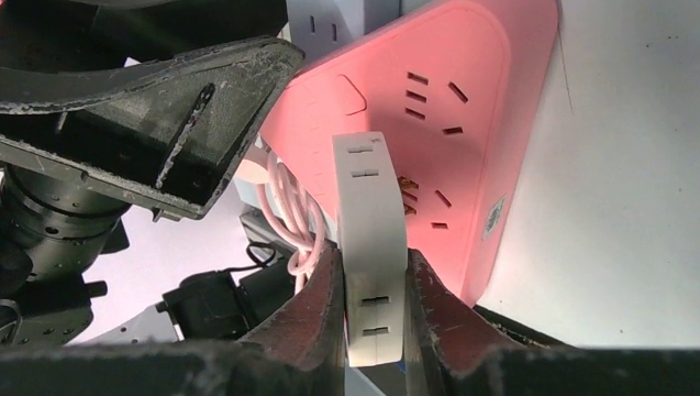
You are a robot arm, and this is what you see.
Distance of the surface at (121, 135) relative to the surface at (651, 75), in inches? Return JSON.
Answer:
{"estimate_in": 7.1}
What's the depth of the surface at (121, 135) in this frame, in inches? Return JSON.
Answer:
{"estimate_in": 7.4}
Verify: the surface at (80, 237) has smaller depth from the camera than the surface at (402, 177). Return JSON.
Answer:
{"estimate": false}
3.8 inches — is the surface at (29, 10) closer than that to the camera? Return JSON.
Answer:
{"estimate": false}
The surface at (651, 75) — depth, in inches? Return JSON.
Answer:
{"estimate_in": 4.5}
